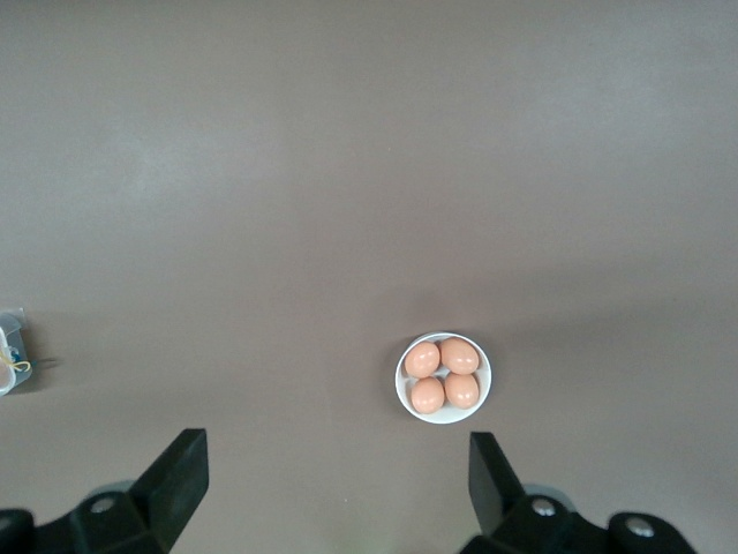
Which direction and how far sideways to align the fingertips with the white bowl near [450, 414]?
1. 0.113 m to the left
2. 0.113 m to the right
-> 2.
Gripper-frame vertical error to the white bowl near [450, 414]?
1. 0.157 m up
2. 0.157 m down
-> 2.
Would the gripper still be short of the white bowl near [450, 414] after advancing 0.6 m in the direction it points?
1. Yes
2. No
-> 2.
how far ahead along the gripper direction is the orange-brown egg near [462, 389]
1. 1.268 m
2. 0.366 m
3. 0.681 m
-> 2.
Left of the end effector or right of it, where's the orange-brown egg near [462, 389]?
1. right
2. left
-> 1.
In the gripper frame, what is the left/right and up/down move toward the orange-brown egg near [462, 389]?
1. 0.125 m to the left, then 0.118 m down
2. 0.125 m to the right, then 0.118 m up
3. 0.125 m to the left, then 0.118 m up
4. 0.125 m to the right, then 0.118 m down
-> 4.
